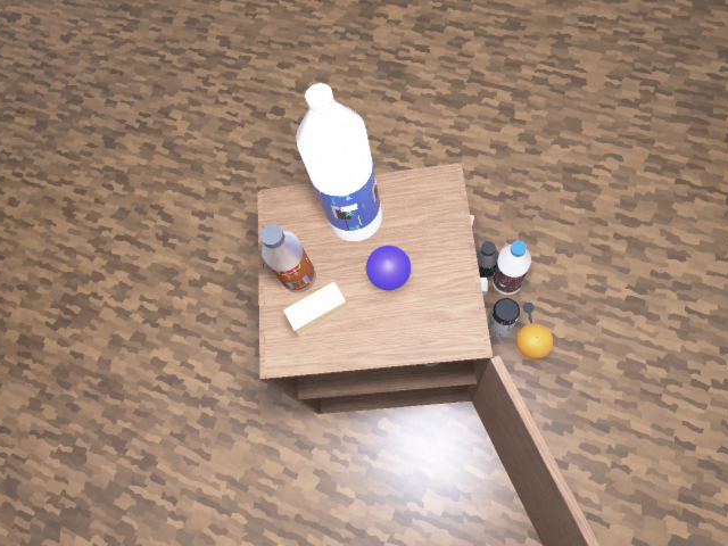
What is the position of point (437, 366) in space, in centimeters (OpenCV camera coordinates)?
(13.4, 17.2, 104.8)

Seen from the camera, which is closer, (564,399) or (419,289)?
(419,289)

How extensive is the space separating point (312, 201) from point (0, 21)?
160.9cm

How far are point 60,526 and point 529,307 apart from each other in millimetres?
1165

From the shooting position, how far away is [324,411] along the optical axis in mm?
1266

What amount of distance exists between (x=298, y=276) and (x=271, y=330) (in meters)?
0.10

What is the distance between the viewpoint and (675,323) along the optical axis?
125.4cm

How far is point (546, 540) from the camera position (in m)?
1.06

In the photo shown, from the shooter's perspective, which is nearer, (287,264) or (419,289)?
(287,264)

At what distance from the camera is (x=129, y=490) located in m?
1.26

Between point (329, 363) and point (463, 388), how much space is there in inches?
19.67

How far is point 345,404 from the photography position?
4.155ft

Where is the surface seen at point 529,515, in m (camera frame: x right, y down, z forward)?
(0.325, 0.479, 1.135)

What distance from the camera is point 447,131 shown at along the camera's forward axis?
148.9cm

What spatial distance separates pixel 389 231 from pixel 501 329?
438mm

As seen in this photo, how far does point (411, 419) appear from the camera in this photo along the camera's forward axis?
4.092 ft

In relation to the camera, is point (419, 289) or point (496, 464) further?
point (496, 464)

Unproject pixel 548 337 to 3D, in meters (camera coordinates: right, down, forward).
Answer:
(0.388, 0.136, 1.214)

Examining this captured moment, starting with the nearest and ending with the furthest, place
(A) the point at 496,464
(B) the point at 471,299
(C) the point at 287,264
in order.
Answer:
(C) the point at 287,264, (B) the point at 471,299, (A) the point at 496,464

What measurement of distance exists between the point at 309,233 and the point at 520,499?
0.70m

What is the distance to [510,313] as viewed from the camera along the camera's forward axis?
1167mm

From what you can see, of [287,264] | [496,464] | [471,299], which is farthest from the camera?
[496,464]

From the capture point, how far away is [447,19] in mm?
1615
